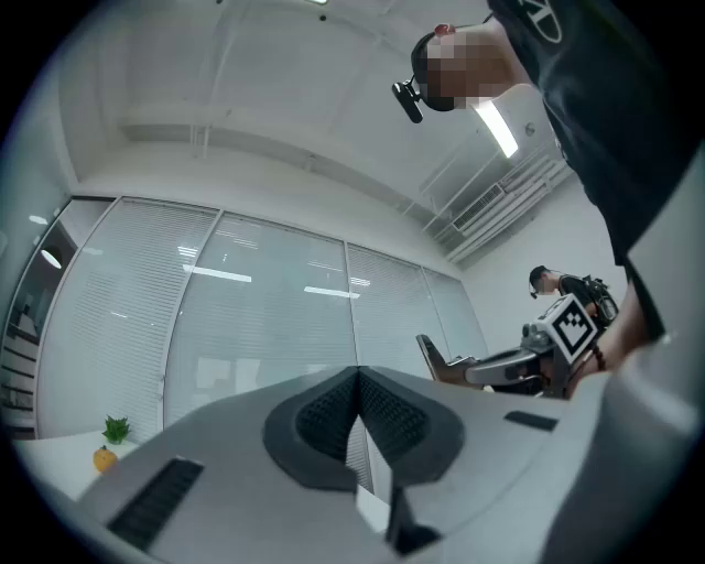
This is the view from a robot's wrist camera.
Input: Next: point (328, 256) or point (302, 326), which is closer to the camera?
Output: Point (302, 326)
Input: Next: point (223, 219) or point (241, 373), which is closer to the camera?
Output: Point (241, 373)
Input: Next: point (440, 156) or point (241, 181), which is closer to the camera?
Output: Point (241, 181)
